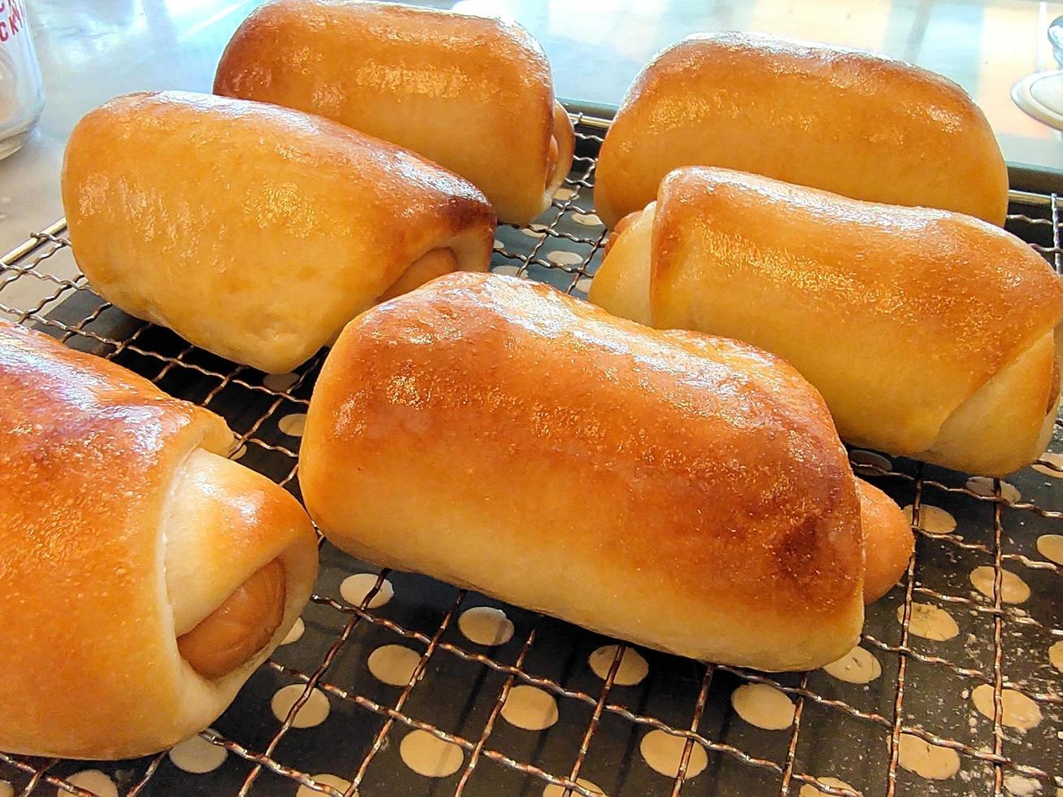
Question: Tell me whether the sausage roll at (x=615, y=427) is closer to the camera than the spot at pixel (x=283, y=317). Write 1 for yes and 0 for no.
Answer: 1

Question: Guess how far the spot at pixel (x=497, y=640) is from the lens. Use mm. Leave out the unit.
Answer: 298

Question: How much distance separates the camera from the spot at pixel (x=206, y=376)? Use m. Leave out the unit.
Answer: 0.360

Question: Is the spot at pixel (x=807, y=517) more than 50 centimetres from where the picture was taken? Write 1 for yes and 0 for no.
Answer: 0

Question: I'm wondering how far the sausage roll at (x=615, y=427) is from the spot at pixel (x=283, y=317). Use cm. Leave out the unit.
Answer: 9.5

